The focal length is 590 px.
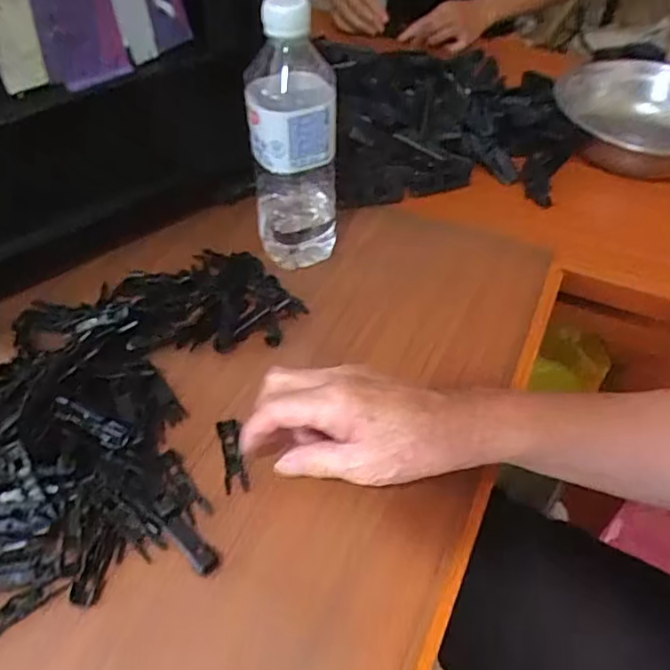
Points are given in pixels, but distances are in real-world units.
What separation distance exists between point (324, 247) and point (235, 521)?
10.55 inches

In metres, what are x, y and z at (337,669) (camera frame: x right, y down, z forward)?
(0.001, 0.180, 0.316)

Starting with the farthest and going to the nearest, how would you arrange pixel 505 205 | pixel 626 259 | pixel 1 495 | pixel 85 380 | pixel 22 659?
pixel 505 205, pixel 626 259, pixel 85 380, pixel 1 495, pixel 22 659

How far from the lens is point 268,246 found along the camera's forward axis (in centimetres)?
52.7

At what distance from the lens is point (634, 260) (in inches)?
22.13

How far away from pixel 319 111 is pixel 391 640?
1.129 ft

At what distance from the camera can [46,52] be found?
15.48 inches

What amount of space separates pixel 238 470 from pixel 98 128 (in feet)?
0.98

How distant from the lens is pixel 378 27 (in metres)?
0.86

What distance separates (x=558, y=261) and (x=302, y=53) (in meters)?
0.30

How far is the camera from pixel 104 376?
1.360 feet

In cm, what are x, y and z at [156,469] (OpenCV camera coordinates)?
(-11.6, 8.8, 38.1)

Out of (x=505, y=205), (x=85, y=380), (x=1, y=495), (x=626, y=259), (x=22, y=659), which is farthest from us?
(x=505, y=205)

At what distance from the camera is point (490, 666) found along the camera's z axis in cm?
44.7

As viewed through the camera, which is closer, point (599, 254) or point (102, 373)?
point (102, 373)

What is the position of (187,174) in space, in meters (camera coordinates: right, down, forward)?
(-0.139, -0.151, 0.550)

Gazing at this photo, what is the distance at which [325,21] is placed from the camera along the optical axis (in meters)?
0.86

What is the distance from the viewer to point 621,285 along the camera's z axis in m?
0.55

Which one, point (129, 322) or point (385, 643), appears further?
point (129, 322)

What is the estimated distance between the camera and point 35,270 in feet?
1.59

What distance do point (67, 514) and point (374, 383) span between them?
20.0 centimetres

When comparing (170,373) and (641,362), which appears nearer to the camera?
(170,373)

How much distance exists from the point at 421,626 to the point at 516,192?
18.19 inches
